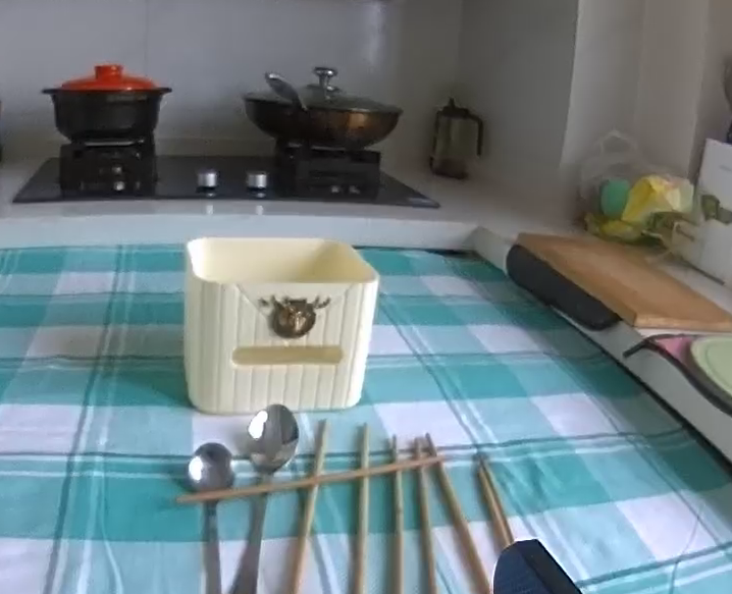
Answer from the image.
### Figure out the depth difference between the stove seen at (221, 178) and the closer teal checked tablecloth seen at (29, 424)
Tell me briefly.
About 69.0 centimetres.

### Measure the straight-line distance from the stove seen at (221, 178) to the cream utensil holder seen at (281, 323). Tell me briefly.
Best guess: 71.6 centimetres.

### Do you think the point at (199, 294) or the point at (402, 71) is closer to the camera? Tell me briefly.
Closer: the point at (199, 294)

### How far from the camera would you say the cream utensil holder seen at (281, 323) is? Tell me briefly.
Approximately 52.5 centimetres.

### The point at (439, 70) is how far from the camera? Tell me briefly.
158.1 centimetres, roughly.

### For this image, determine the depth of the point at (629, 593). Tell me briefly.
Somewhere near 40.2 centimetres.

### How far back from the lens is the point at (523, 196)? Tell me briefly.
That's 134.8 centimetres.

### camera to the point at (321, 392) distance pls
Tell me briefly.
Estimated at 56.7 centimetres.

